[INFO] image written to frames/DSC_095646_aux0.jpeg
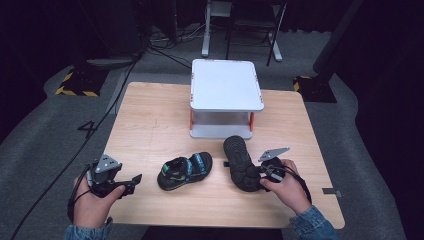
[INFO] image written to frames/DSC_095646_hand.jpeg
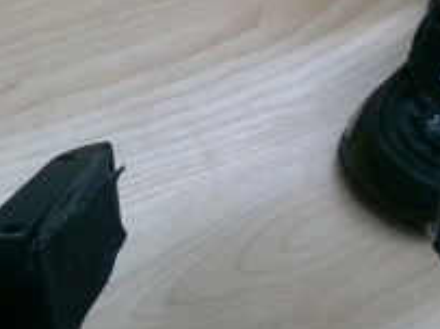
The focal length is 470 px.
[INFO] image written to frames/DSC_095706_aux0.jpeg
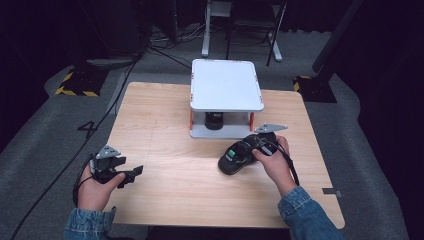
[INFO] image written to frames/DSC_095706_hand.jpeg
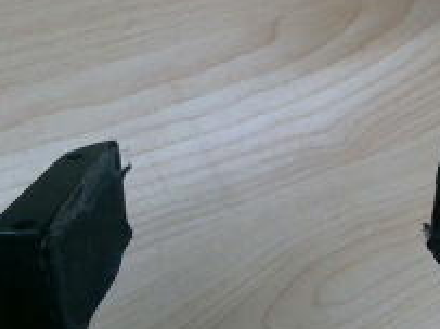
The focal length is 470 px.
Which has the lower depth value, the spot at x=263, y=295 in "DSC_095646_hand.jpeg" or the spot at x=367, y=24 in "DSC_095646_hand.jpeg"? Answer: spot at x=263, y=295 in "DSC_095646_hand.jpeg"
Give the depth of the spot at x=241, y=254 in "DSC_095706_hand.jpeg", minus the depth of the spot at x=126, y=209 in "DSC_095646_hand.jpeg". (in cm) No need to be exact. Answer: -3
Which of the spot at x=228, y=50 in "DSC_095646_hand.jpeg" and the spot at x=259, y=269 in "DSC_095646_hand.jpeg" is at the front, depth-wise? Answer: spot at x=259, y=269 in "DSC_095646_hand.jpeg"
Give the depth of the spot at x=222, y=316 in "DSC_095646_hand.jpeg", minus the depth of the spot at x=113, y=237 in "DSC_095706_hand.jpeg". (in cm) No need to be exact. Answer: 8
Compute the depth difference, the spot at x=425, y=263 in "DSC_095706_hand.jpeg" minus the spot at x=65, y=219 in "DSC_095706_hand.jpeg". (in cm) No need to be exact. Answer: 10
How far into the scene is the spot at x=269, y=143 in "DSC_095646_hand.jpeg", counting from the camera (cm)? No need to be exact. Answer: 22
